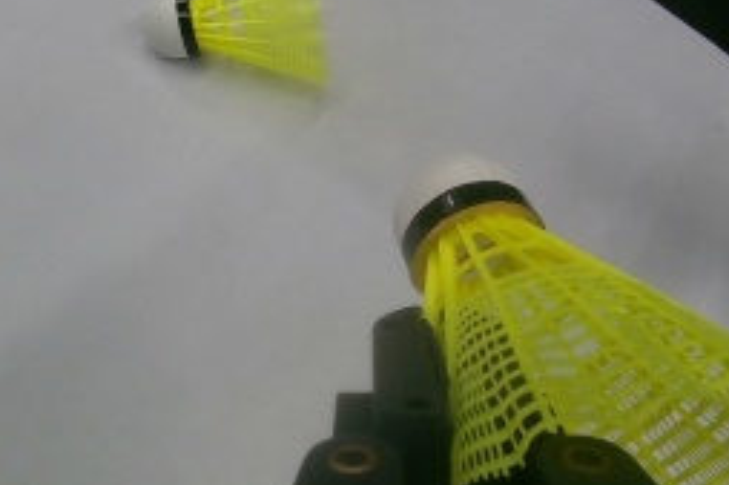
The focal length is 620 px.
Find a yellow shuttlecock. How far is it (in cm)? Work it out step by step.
Pixel: (248, 21)
Opposite edges: (144, 31), (320, 31)
Size in the image = 320 − 144 = 176 px
Real size ≈ 7.8 cm
Depth = focal length × real size ÷ size in the image = 620 × 7.8 ÷ 176 = 27.5 cm
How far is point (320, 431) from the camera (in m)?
0.225
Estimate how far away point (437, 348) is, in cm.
9.6
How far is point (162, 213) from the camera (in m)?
0.247
